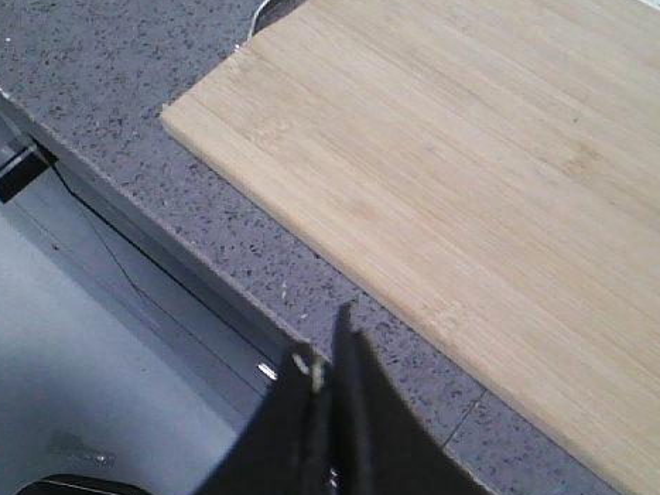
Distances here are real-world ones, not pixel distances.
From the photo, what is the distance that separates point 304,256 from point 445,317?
77 mm

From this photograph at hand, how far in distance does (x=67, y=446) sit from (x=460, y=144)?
98.4 centimetres

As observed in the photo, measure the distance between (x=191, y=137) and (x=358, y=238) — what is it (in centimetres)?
10.6

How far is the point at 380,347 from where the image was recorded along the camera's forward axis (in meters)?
0.33

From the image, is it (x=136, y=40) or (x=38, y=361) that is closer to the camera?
(x=136, y=40)

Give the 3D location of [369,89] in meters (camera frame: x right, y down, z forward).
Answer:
(0.022, -0.086, 0.375)

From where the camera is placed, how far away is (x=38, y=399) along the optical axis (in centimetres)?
116.1

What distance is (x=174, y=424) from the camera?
45.04 inches

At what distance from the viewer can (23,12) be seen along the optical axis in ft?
1.38

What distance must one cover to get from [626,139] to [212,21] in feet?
0.80

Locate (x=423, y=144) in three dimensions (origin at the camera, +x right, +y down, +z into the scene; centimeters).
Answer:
(4.8, -5.3, 35.9)

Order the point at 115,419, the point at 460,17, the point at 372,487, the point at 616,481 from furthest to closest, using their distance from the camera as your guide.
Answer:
the point at 115,419 > the point at 460,17 > the point at 616,481 > the point at 372,487

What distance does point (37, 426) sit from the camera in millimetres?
1143

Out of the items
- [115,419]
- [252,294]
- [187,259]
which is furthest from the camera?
[115,419]

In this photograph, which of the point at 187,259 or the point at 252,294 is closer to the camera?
the point at 252,294

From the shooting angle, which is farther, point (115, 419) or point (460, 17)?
point (115, 419)

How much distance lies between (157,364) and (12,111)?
83.4 cm

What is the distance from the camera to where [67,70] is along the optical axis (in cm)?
40.1

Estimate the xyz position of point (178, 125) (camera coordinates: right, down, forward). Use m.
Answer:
(-0.081, -0.065, 0.368)

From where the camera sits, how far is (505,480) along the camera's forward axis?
0.30 metres

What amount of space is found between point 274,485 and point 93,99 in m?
0.36

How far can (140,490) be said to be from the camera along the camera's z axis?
1100 millimetres

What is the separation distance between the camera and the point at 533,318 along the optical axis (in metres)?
0.32
